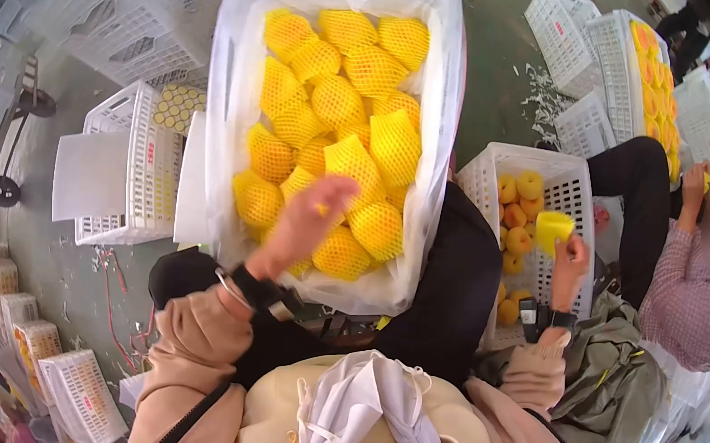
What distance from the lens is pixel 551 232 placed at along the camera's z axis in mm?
367

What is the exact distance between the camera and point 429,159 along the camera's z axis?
395 millimetres

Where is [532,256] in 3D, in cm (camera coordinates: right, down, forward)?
(50.2, 9.3, 66.8)

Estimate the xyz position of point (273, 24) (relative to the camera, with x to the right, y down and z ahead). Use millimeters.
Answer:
(-141, -361, 397)

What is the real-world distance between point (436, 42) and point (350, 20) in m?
0.159

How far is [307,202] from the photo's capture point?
286mm

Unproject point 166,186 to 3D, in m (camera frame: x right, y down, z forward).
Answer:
(-0.569, -0.113, 0.700)

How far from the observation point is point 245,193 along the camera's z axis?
45.8cm

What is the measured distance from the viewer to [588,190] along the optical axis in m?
0.493

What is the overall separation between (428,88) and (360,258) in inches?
11.60

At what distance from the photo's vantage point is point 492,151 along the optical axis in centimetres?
50.7

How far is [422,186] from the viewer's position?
40.8 cm

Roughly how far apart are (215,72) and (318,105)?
0.185 m

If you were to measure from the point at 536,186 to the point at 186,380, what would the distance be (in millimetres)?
823

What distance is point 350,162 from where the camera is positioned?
41.9cm

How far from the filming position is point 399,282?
0.439 m
